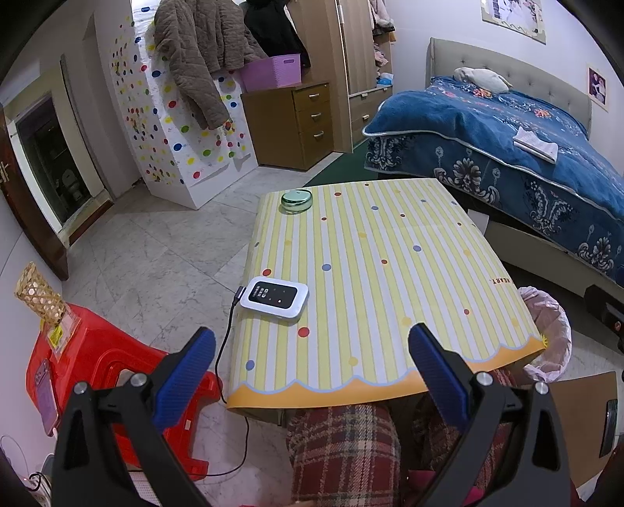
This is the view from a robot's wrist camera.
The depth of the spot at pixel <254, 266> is 41.6cm.
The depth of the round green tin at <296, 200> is 49.4cm.
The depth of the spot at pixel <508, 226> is 58.8cm.
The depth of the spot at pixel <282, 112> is 127.5cm.
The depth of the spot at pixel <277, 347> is 30.1cm.
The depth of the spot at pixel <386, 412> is 25.3cm.
